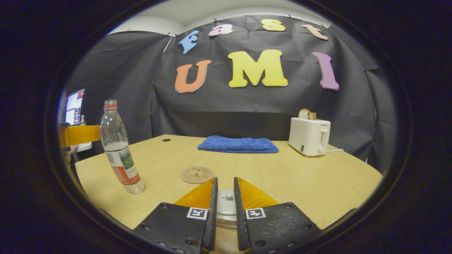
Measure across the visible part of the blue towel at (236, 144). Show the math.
Actual size ≈ 33.7 cm
Edges: (201, 143), (276, 147)
Apparent size = √((276 - 201)² + (147 - 143)²) = 75 px
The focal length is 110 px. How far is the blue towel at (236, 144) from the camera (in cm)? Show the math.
Depth = focal length × actual size / apparent size = 110 × 33.7 / 75 = 49.4 cm
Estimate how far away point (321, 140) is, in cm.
30.8
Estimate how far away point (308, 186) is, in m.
0.183
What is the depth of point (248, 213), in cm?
6.1
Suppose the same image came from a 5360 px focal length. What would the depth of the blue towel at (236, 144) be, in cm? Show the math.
Depth = focal length × actual size / apparent size = 5360 × 33.7 / 75 = 2408.4 cm
